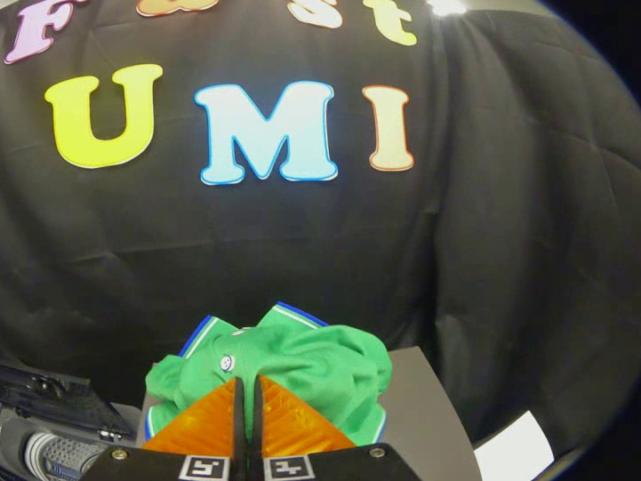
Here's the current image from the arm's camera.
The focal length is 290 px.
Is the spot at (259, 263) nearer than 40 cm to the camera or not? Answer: No
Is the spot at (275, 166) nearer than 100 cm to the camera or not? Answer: Yes
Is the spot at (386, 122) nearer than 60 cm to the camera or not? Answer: No
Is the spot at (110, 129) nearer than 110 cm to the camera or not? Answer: Yes
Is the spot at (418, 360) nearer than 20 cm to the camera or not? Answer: No
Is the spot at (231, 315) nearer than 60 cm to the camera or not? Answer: No
